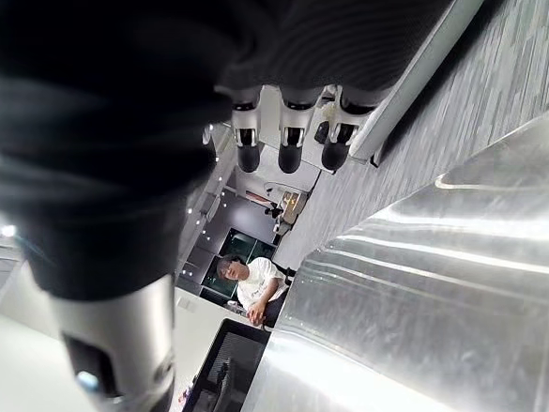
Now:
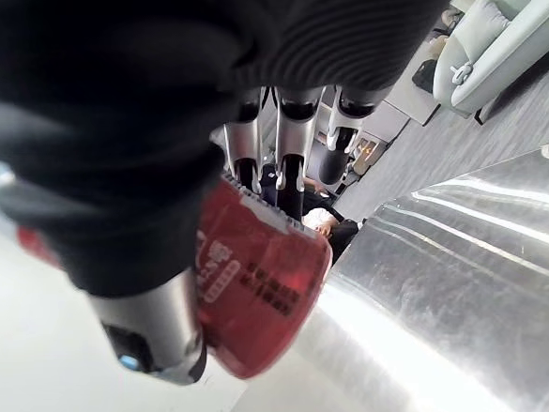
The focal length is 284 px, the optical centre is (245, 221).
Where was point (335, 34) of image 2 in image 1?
on the gripper
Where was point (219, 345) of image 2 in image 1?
moved
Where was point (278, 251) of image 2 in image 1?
out of view
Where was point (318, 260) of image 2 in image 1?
moved
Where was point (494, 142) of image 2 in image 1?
[390, 180]
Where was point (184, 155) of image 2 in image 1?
on the gripper
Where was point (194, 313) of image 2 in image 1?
on the gripper
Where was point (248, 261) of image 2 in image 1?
out of view
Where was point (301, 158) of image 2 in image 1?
moved
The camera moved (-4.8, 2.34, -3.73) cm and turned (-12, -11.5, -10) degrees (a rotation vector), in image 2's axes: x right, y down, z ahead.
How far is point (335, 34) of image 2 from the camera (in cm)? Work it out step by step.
Match in image 1: it moves with the camera, so can't triangulate
Depth ≈ 6.5 cm
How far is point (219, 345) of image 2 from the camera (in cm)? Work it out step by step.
Match in image 1: it moved, so can't triangulate
Depth ≈ 9.2 cm
